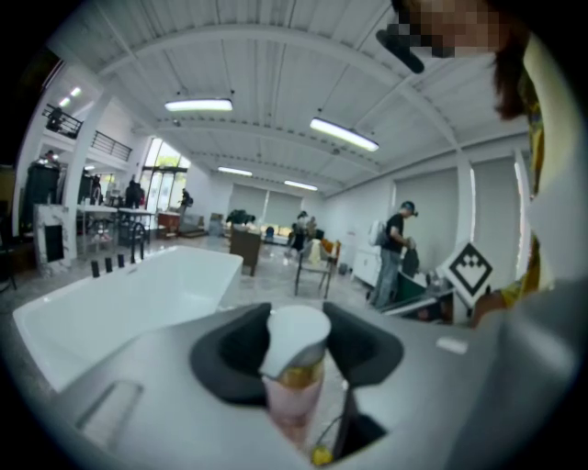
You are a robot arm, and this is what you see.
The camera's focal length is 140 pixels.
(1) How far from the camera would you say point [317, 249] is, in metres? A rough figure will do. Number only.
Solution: 2.25
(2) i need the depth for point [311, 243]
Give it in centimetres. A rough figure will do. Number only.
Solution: 228
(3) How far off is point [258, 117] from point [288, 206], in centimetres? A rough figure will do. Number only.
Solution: 328
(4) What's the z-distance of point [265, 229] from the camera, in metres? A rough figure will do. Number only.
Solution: 4.98
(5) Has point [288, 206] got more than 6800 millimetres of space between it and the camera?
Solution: no
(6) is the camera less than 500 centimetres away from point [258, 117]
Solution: yes
